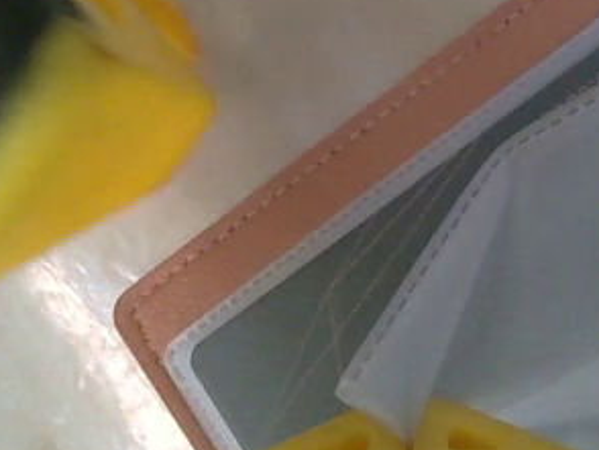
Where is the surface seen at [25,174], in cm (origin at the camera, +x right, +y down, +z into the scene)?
(-2.5, -0.5, 7.6)

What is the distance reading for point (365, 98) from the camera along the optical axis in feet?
0.441

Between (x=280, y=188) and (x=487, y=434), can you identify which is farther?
(x=280, y=188)

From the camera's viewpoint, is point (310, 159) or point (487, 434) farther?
point (310, 159)

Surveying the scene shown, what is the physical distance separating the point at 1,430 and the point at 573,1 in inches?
4.76

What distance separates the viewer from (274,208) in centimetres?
13.7

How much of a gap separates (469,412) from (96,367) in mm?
76

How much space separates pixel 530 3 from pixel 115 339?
0.296 ft

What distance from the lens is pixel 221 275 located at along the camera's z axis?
0.454 feet

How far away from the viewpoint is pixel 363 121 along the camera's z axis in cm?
13.4

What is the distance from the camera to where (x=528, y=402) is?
124 millimetres

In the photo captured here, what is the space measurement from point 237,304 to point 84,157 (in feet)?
0.196

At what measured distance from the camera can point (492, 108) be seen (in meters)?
0.129

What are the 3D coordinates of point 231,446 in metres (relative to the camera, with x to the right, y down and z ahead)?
(-0.011, 0.036, 0.136)

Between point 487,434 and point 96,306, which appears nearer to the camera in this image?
point 487,434

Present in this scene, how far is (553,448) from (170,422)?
77mm

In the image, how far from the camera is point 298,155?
0.136 m

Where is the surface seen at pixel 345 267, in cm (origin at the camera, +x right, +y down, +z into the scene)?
(0.8, 0.7, 13.3)

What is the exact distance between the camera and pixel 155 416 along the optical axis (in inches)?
5.51

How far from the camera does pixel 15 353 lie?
14.7cm
